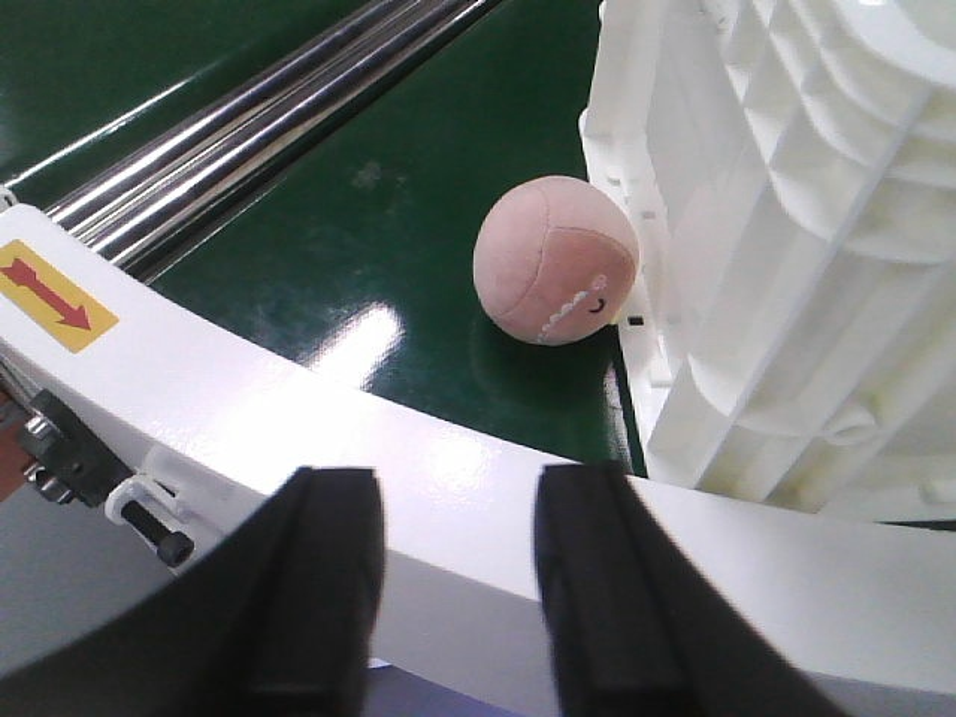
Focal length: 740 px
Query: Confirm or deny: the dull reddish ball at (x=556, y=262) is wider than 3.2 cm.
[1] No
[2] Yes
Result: [2]
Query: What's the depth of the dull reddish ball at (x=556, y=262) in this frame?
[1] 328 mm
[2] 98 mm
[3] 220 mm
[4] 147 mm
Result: [1]
